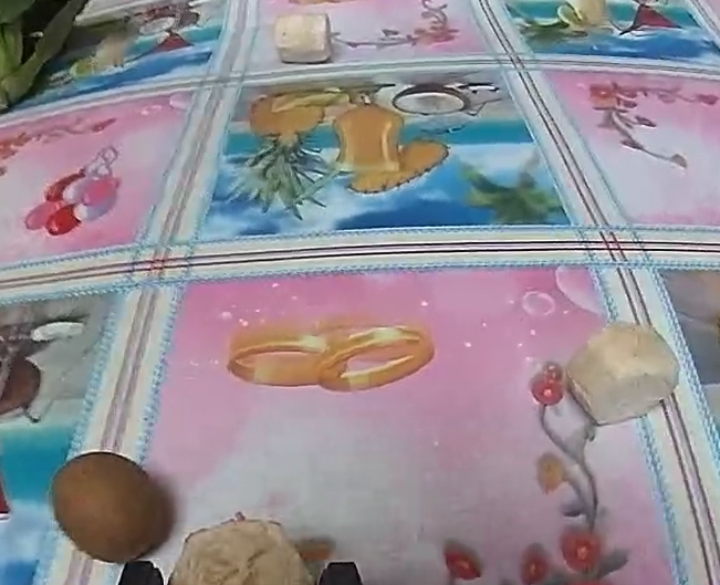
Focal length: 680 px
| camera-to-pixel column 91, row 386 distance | 0.178 m |
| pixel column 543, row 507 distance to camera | 0.144 m |
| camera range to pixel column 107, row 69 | 0.365 m |
